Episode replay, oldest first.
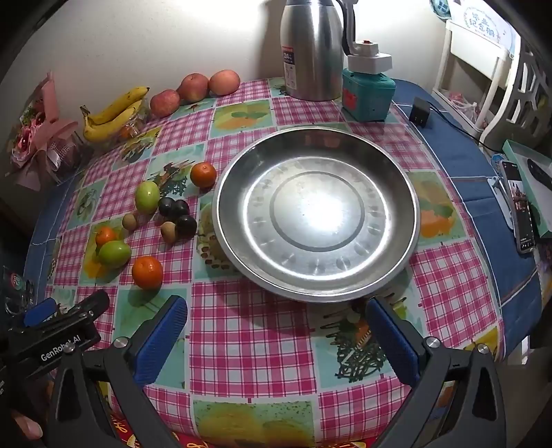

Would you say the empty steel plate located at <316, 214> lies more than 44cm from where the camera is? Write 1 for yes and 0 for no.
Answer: 0
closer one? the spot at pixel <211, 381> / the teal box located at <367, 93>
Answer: the spot at pixel <211, 381>
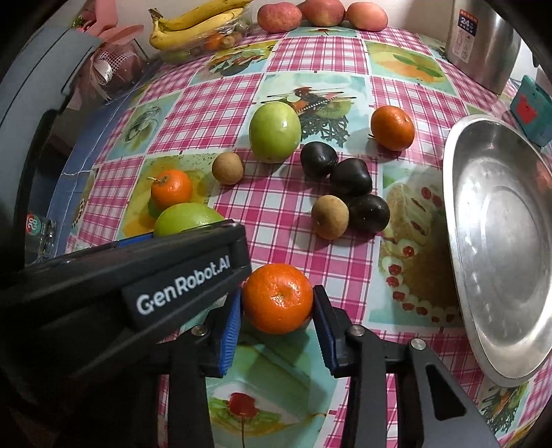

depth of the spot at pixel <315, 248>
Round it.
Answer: 14cm
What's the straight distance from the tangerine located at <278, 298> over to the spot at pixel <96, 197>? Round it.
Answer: 30cm
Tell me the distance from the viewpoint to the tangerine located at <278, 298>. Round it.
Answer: 10cm
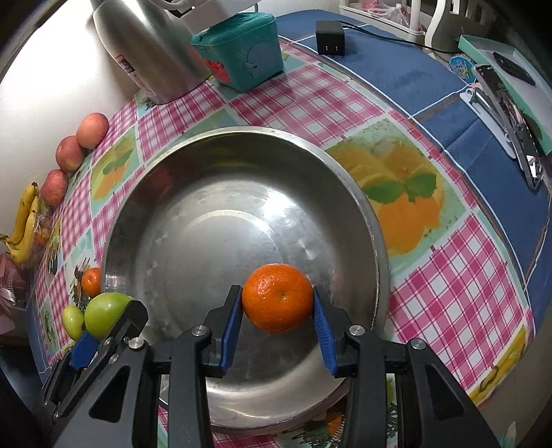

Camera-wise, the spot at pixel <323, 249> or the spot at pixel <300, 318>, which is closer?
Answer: the spot at pixel <300, 318>
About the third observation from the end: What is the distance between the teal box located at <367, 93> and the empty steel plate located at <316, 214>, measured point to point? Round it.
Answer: 23cm
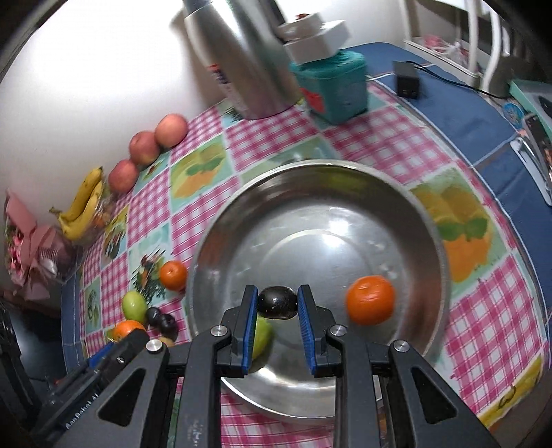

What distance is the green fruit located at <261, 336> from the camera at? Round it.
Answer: 16cm
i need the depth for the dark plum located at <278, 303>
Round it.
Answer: 12cm
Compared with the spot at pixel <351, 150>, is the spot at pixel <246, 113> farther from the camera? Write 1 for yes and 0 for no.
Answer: 1
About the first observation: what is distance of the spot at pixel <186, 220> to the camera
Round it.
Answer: 23cm
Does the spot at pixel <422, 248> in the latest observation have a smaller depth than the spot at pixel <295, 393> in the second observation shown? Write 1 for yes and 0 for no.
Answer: 0
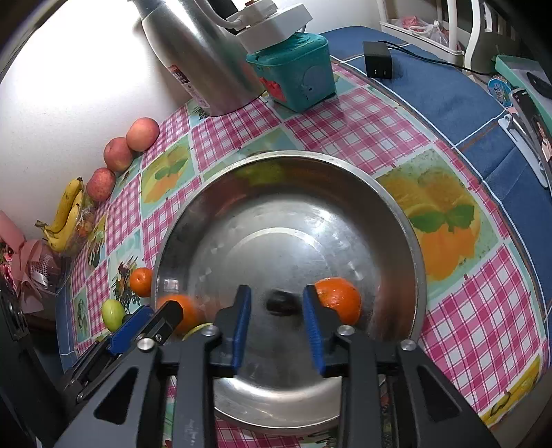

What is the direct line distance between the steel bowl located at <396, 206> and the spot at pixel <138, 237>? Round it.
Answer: 32cm
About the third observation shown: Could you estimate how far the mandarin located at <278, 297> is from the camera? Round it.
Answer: 10cm
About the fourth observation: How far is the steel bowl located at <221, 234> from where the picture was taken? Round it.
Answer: 21cm
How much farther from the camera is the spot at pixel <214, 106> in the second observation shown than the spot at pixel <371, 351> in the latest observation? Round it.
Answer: 14cm
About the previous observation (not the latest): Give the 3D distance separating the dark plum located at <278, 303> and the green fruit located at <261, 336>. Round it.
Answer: 7cm
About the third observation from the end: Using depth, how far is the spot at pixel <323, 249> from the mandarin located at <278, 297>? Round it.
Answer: 6cm
